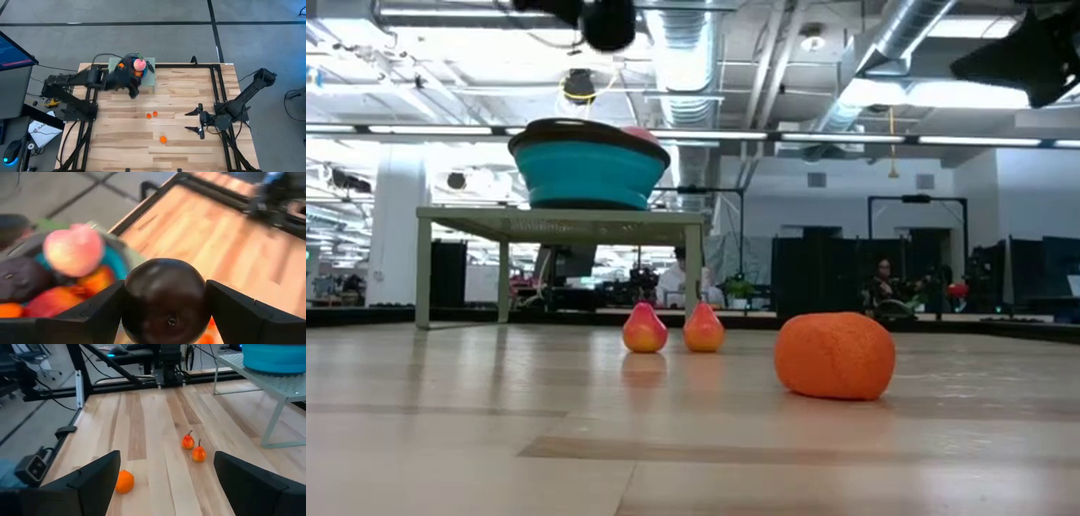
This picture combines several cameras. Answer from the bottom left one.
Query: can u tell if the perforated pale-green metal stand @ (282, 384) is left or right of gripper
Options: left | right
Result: right
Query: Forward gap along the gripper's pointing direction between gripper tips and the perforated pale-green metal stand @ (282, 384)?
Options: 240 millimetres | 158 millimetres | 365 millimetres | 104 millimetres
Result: 240 millimetres
